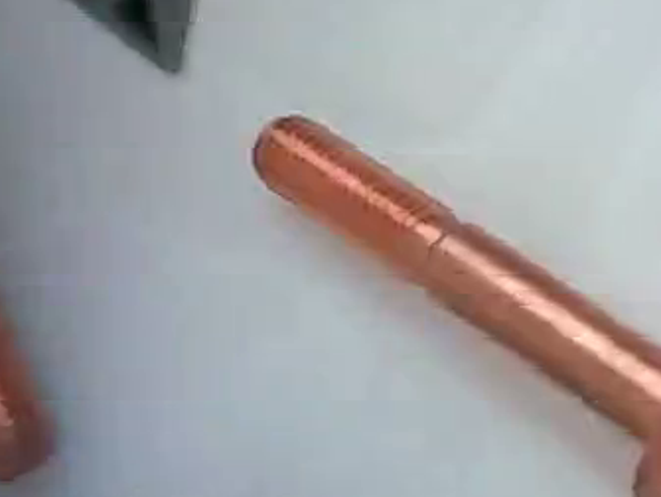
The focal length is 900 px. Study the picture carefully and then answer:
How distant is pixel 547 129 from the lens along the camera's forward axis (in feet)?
0.693

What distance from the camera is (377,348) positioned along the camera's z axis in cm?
23.2

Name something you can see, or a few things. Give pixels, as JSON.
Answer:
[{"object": "copper bolt", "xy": [523, 310]}]

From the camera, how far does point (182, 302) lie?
0.228 metres

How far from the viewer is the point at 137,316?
23.1 cm

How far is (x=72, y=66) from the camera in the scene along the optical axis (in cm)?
20.7

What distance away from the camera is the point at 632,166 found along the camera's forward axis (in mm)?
215

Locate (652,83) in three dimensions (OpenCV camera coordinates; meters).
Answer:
(0.076, -0.039, 0.206)

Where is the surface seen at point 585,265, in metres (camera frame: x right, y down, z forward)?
(0.065, 0.004, 0.226)

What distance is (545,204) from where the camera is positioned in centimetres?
21.9

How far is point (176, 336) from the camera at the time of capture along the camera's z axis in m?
0.232
